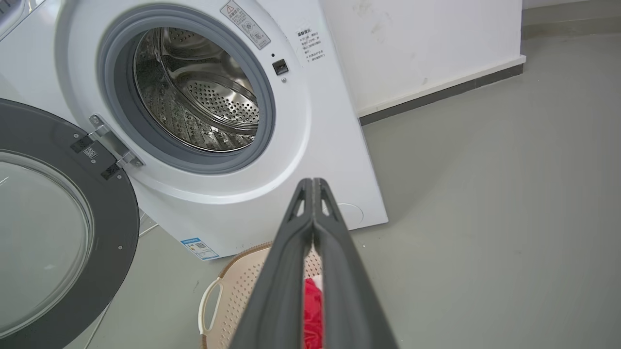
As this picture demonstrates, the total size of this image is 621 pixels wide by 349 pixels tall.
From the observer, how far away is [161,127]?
0.57 metres

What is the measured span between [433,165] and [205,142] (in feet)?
2.43

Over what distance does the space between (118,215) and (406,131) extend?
941 millimetres

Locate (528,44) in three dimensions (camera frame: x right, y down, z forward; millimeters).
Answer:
(1031, -602, 1067)

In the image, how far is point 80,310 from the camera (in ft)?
1.43

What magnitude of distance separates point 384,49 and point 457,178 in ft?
1.78

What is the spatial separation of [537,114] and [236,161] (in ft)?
3.07

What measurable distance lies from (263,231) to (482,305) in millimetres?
520

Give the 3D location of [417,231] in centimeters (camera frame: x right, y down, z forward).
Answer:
(28.0, 15.1, 61.2)

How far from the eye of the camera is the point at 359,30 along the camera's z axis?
2.821 ft

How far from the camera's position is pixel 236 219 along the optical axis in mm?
641

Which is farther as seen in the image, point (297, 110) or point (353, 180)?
point (353, 180)

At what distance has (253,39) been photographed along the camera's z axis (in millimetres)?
390

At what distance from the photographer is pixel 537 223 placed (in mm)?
509

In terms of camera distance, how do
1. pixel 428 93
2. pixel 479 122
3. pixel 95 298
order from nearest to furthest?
1. pixel 95 298
2. pixel 479 122
3. pixel 428 93

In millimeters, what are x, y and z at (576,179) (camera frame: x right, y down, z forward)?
(641, 17, 541)

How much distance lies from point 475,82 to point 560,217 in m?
0.66

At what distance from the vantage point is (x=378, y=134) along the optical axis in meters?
1.00

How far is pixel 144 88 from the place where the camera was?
557 mm

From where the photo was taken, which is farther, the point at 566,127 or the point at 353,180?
the point at 566,127

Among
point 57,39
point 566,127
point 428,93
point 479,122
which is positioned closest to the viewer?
point 57,39

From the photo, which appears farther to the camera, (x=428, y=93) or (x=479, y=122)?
(x=428, y=93)

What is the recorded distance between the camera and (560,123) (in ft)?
2.23
